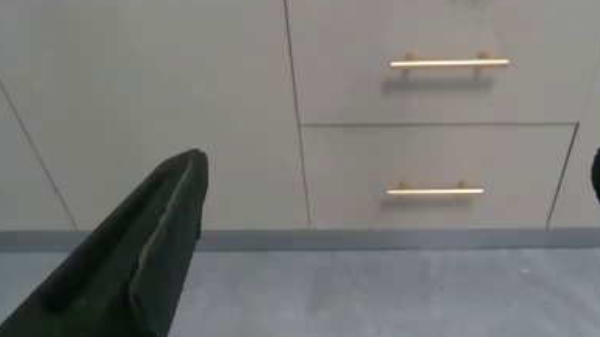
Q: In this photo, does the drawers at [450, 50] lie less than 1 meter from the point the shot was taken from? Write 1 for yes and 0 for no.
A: 1
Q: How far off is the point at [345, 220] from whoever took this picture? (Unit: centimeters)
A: approx. 86.3 centimeters
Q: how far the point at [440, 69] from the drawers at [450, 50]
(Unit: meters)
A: approx. 0.029 meters
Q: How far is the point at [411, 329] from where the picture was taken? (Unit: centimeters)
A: approx. 76.0 centimeters
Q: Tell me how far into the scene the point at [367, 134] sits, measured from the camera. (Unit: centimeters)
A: approx. 74.7 centimeters
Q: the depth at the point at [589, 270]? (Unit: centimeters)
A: approx. 78.9 centimeters
